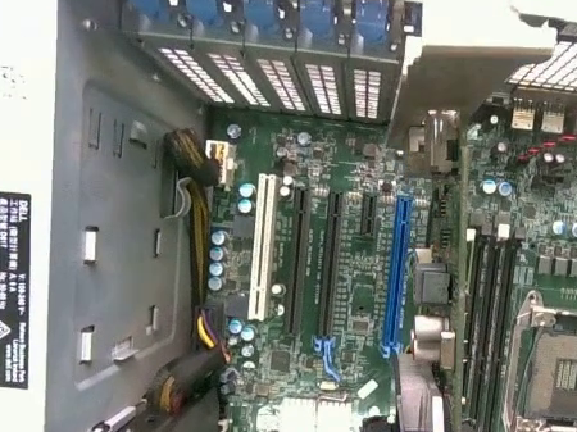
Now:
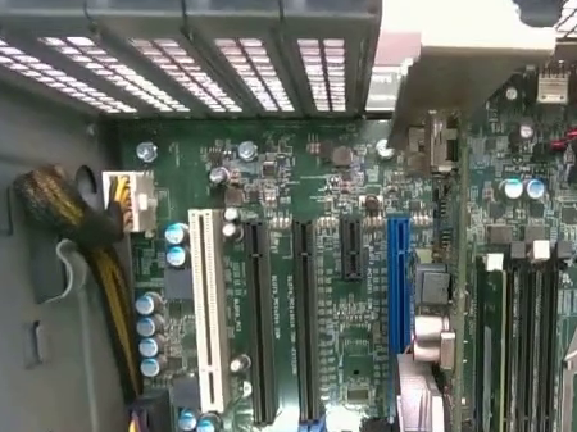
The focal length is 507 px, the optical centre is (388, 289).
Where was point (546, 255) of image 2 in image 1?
[506, 235]
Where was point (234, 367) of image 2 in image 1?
[274, 290]
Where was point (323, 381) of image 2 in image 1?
[337, 311]
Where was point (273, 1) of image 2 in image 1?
[345, 49]
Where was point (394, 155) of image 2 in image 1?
[407, 154]
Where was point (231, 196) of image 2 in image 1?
[288, 169]
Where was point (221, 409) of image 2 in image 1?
[261, 319]
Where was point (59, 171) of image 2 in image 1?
[192, 132]
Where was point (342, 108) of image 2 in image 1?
[374, 116]
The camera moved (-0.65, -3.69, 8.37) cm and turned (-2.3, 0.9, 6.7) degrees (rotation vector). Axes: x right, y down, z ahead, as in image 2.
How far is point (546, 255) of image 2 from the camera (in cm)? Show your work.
Same point in image 1: (506, 235)
Lens distortion: small
Corrected for the turn = (506, 235) rotated by (2.3, -0.9, -6.7) degrees = (490, 202)
Parallax in x = 490 − 546 = -56 px
Pixels from centre = 490 − 388 = 102 px
Depth = (focal length × move right − pixels from centre × move ahead) ÷ parallax = (507 × (-0.65) − 102 × 8.37) ÷ (-56) = (-329.55 − 853.74) ÷ (-56) = -1183.29 ÷ (-56) = 21.1 cm
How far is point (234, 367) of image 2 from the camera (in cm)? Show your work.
Same point in image 1: (274, 290)
Lens distortion: small
Corrected for the turn = (274, 290) rotated by (2.3, -0.9, -6.7) degrees = (265, 283)
Parallax in y = 283 − 367 = -84 px
Pixels from centre = 283 − 289 = -6 px
Depth = (focal length × move down − pixels from centre × move ahead) ÷ parallax = (507 × (-3.69) − (-6) × 8.37) ÷ (-84) = (-1870.83 − (-50.22)) ÷ (-84) = -1820.61 ÷ (-84) = 21.7 cm
